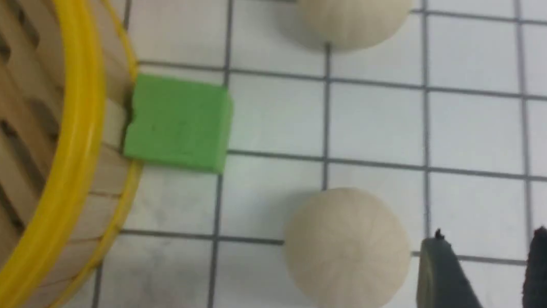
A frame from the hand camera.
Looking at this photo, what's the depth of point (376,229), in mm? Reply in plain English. The range from the camera to point (376,229) is 195 mm.
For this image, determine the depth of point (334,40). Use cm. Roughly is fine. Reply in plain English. Looking through the camera, point (334,40) is about 22 cm away.
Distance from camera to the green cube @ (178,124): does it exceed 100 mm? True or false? True.
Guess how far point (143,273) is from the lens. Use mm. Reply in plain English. The range from the camera to point (143,273) is 219 mm.
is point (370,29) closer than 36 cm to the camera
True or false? True.
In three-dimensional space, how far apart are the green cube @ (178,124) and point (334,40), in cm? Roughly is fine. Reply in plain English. Going straight from the green cube @ (178,124) to point (334,40) covers 8 cm.
